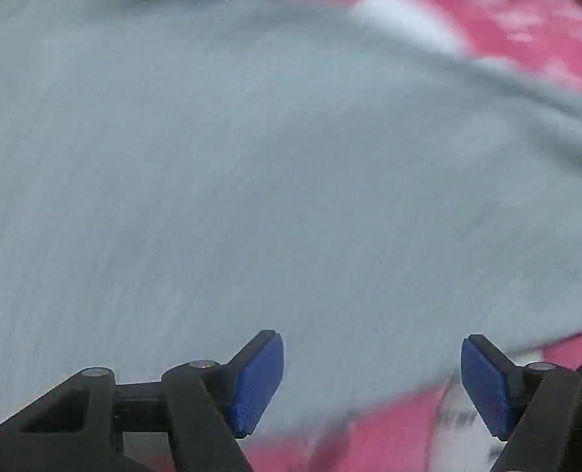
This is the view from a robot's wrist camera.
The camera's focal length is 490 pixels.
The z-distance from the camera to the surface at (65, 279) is 16.8 cm.
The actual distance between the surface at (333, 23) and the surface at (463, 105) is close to 9.1 cm.
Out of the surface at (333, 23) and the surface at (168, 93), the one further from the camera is the surface at (333, 23).
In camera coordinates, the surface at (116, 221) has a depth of 18.1 cm.
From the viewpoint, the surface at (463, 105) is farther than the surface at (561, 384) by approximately 18.7 cm.
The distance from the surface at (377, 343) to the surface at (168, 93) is 14.3 cm.
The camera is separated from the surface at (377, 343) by 20.9 cm.
